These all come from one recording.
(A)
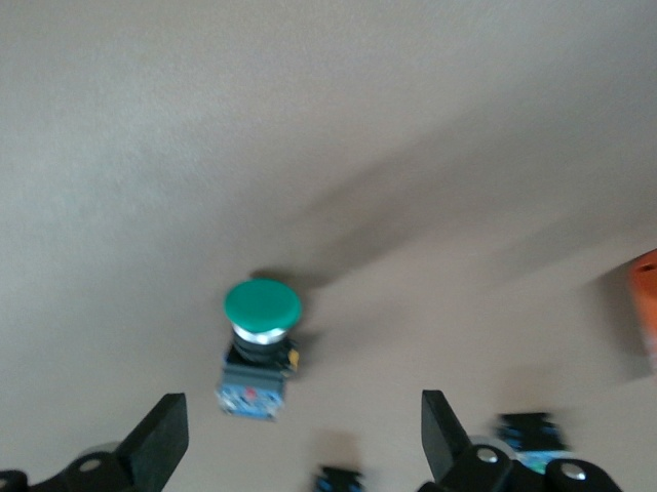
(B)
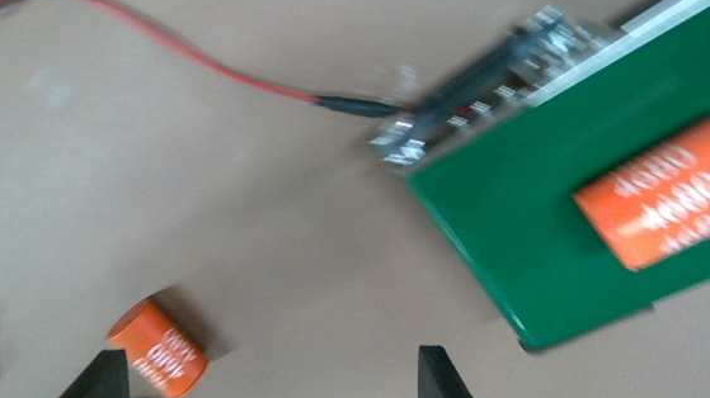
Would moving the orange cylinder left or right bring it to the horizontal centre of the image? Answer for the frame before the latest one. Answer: left
